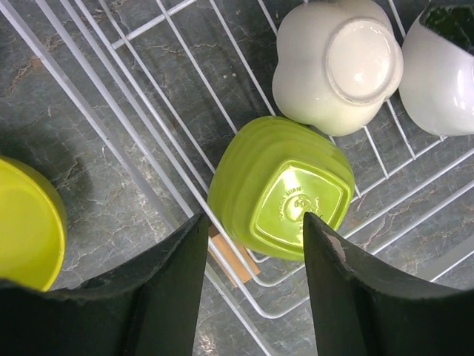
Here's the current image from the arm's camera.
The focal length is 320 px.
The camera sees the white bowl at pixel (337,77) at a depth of 0.197 m.
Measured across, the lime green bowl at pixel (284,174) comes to 0.091 m.
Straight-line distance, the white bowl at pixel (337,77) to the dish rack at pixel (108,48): 0.160 m.
